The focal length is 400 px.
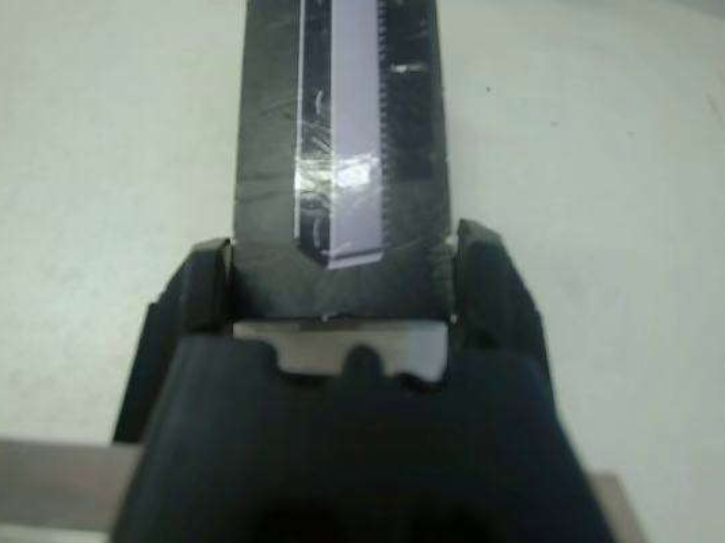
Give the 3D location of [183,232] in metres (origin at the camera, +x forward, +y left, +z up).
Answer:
(0.119, 0.055, 0.012)

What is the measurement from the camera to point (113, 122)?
13.0cm

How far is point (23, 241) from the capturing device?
0.110m

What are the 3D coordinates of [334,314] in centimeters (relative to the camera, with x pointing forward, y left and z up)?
(9.3, 0.7, -1.0)

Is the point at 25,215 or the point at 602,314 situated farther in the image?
the point at 602,314

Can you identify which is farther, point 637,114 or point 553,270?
point 637,114

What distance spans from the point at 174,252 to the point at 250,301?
0.128 ft

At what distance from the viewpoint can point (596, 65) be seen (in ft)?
0.629

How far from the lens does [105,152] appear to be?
12.5 cm

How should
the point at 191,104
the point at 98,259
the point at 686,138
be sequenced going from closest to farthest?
the point at 98,259 < the point at 191,104 < the point at 686,138

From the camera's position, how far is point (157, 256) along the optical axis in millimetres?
114

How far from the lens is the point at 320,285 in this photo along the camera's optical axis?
94 millimetres

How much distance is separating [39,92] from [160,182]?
0.058 metres

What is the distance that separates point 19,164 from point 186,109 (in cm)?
5.6

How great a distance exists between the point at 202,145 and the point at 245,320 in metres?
0.074

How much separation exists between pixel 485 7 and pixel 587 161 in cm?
9.4

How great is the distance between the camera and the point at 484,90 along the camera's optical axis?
0.577 ft

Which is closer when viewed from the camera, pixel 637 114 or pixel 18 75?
pixel 18 75

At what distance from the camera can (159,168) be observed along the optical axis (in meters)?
0.126

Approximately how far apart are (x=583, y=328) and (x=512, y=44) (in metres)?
0.134

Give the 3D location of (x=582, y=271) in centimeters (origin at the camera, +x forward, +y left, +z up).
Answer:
(14.8, -7.7, 0.0)

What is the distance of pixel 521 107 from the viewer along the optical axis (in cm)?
17.4

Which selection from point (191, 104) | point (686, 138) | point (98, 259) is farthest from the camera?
point (686, 138)
